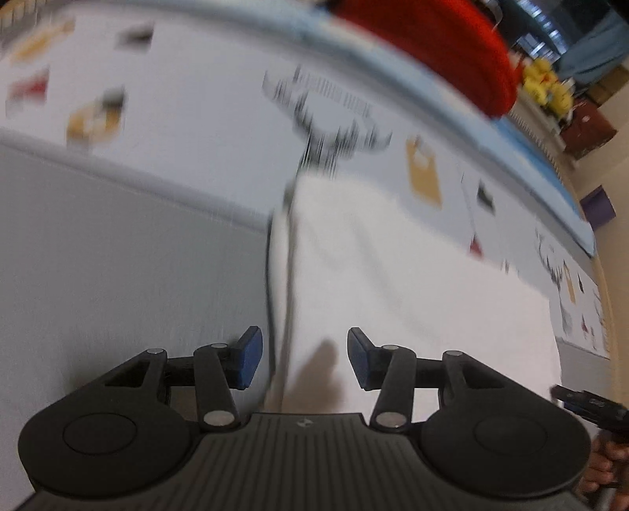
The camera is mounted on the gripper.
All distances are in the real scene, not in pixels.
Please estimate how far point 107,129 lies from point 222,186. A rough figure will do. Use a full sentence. The vector from point 107,129 to point 222,186 has a length of 138 millimetres.
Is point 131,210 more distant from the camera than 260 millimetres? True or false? False.
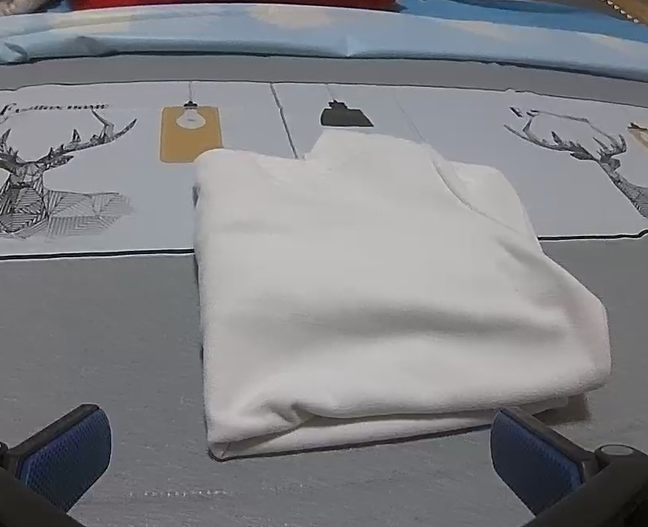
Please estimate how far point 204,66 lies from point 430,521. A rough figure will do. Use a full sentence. The vector from point 204,66 to point 430,521 has a length of 610 millimetres.
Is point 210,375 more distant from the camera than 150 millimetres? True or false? True.
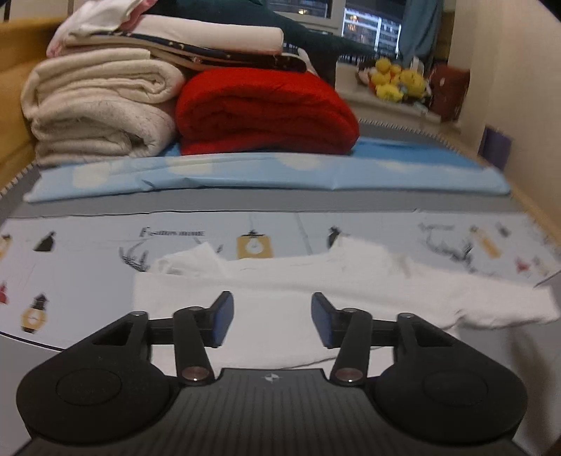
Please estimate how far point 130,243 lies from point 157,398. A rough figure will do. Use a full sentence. The vector from point 130,243 to point 157,398 has a length of 456 millimetres.
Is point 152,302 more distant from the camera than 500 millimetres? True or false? False.
